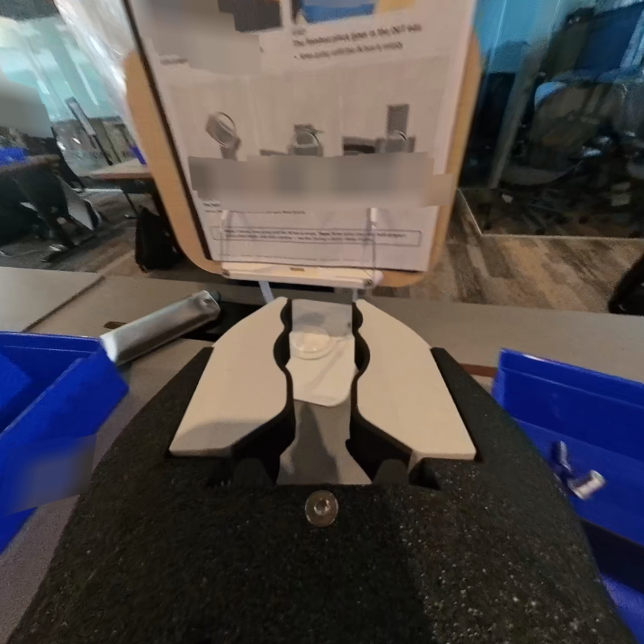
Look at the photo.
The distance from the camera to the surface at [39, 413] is two hundred ninety-five millimetres.
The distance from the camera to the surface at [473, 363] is four hundred seventeen millimetres.
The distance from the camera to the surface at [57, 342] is three hundred eighty millimetres.
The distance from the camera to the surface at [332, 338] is four hundred sixty-seven millimetres.
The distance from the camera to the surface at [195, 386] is seventy-eight millimetres.
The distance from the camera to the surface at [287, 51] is two hundred thirty millimetres.
